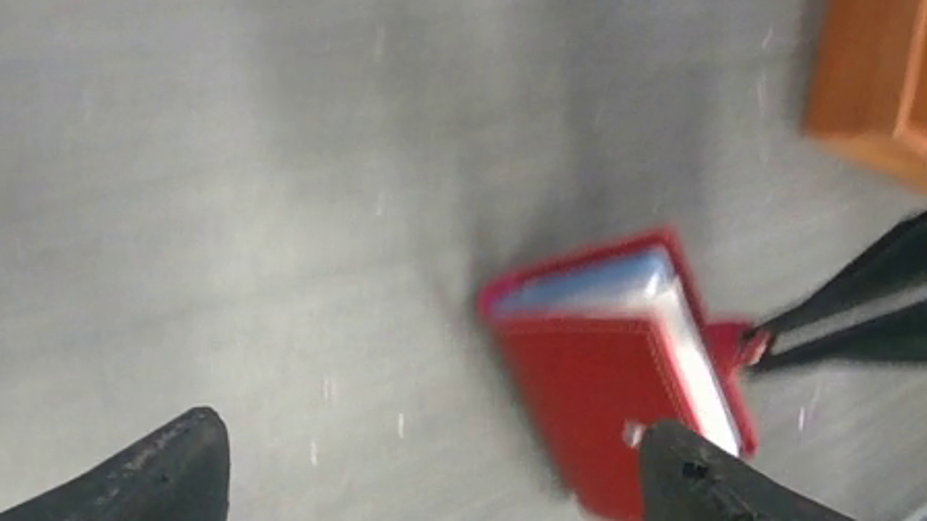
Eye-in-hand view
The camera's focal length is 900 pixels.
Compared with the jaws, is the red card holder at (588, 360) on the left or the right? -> Right
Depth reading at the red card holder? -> 310 mm
